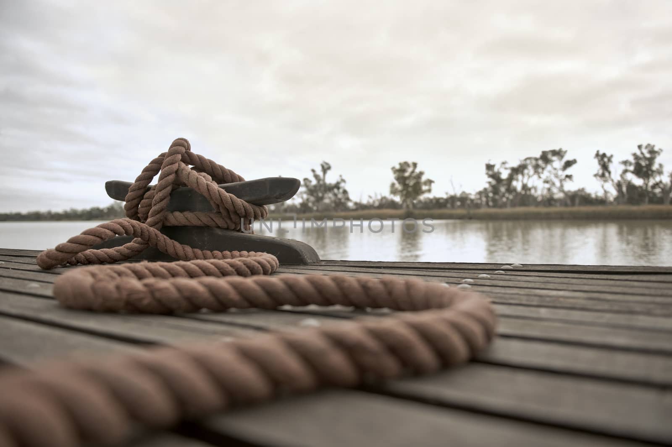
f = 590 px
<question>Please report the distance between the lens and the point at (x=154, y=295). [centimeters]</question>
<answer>Roughly 55.7 cm.</answer>
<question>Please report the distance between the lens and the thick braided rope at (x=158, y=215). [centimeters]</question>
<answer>Roughly 98.4 cm.</answer>
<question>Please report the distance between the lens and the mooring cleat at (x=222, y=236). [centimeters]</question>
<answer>Roughly 98.9 cm.</answer>
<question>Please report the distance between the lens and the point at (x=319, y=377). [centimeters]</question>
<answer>Roughly 42.0 cm.</answer>
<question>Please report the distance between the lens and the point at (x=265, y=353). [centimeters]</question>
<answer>Roughly 41.2 cm.</answer>
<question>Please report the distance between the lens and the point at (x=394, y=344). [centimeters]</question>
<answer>Roughly 43.2 cm.</answer>
